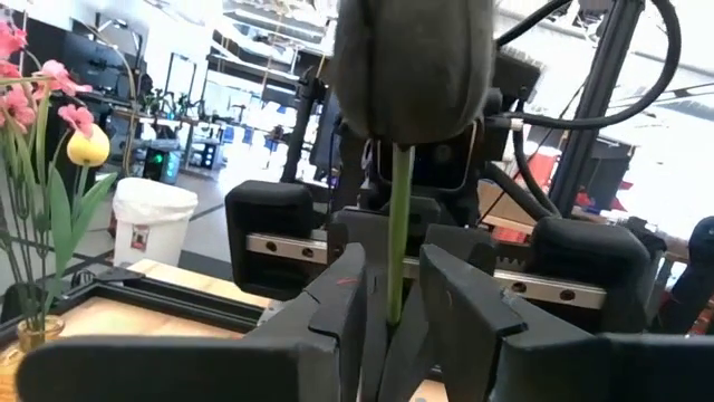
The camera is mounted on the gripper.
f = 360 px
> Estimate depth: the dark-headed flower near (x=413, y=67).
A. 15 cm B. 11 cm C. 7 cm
C
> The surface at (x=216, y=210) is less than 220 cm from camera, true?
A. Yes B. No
B
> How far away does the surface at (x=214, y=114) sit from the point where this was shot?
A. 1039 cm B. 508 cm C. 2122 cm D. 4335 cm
B
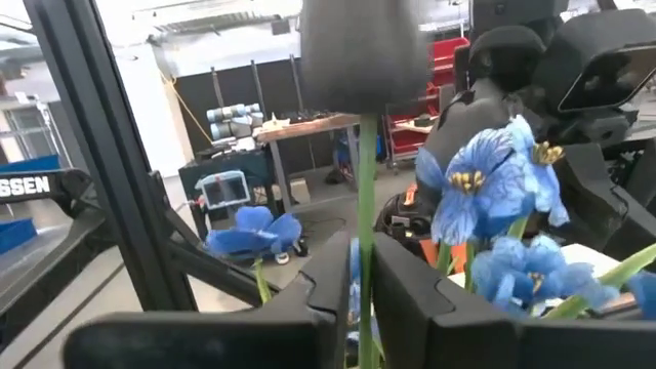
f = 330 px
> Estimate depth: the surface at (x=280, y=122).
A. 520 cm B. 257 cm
B
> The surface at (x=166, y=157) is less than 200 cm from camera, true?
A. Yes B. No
B
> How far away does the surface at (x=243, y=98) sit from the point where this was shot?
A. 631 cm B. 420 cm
B
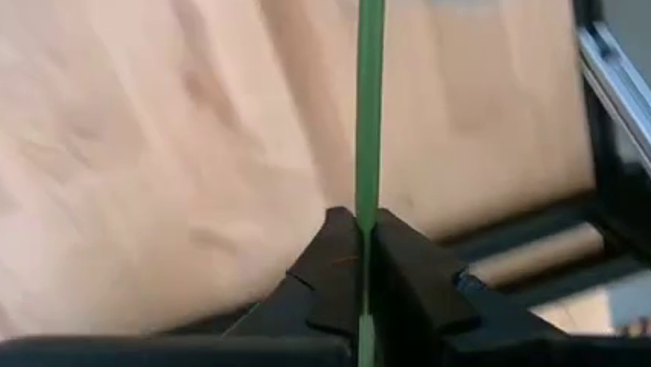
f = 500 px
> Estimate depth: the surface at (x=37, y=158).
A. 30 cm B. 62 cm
A
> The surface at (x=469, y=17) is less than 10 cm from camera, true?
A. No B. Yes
A
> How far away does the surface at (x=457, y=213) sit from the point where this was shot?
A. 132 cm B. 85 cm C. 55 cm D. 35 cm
D
